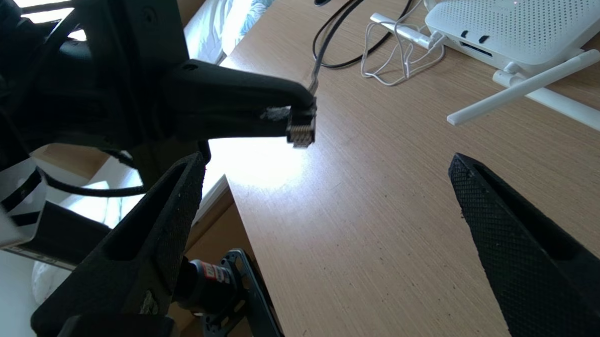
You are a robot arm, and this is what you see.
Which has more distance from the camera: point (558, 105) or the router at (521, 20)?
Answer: The farther one is the router at (521, 20).
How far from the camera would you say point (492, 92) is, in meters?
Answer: Close to 0.375 m.
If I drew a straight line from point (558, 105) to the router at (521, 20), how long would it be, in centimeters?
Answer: They're about 11.5 cm apart.
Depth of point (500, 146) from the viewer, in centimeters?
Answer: The depth is 34.1 cm.
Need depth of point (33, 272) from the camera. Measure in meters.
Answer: Somewhere near 1.557 m.
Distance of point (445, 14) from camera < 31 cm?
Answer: No
